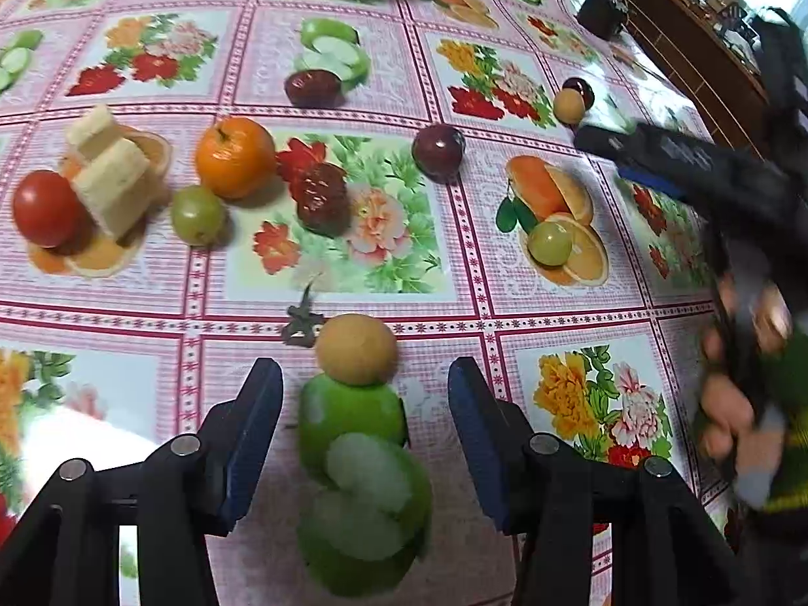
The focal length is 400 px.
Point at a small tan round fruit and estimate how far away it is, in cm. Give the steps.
Pixel: (356, 348)
Edge pixels: (315, 349), (397, 349)
Size in the image = 397 - 315 = 82 px
Real size ≈ 2.9 cm
Depth = focal length · real size / size in the image = 400 · 2.9 / 82 = 14.1 cm
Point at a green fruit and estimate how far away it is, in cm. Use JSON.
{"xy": [196, 213], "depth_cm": 14.9}
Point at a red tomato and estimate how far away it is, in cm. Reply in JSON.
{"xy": [48, 209], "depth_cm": 12.6}
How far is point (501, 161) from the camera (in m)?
0.226
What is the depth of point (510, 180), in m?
0.221
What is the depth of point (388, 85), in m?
0.236
